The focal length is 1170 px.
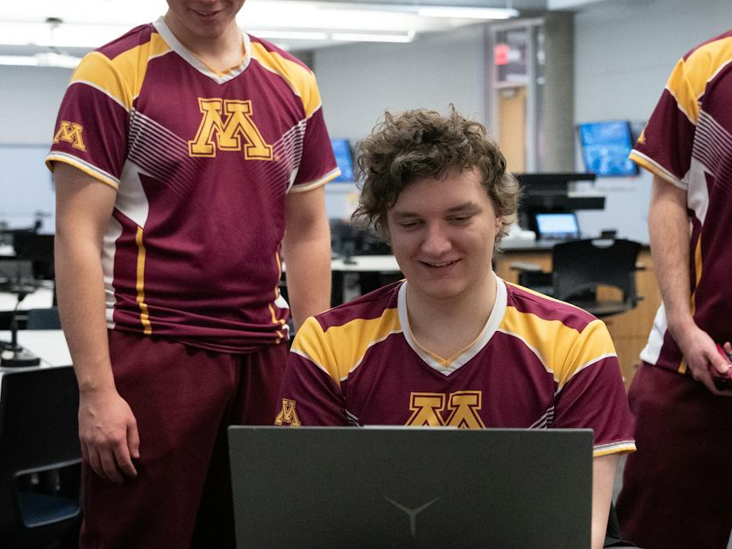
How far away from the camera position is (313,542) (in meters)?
1.13

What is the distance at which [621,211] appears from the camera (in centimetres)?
1380

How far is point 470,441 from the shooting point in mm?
1095

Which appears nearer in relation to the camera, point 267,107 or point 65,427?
point 267,107

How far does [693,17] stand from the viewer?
12.7 meters

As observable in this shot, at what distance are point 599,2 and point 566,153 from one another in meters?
1.89

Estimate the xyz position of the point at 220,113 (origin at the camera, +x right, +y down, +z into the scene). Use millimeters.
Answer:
(-249, -277, 2017)

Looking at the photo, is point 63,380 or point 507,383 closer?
point 507,383

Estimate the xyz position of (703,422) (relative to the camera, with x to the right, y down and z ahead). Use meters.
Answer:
(0.60, 0.26, 2.08)

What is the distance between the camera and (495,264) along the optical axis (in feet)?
5.92

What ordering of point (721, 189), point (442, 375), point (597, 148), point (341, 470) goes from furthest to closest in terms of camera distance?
point (597, 148) > point (721, 189) > point (442, 375) > point (341, 470)

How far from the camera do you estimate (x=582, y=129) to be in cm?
1407

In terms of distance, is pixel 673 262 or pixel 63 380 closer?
pixel 673 262

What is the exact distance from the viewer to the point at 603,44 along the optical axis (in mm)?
14050

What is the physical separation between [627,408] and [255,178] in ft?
2.59

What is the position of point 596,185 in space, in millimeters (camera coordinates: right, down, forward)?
(2840, -1099, 14328)

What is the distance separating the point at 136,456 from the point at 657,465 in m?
0.92

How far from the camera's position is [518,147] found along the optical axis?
50.7 feet

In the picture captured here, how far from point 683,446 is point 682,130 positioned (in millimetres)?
571

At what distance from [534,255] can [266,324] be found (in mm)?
5498

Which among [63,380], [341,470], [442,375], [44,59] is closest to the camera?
[341,470]

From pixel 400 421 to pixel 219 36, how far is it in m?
0.79

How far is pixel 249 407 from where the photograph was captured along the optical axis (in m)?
2.06
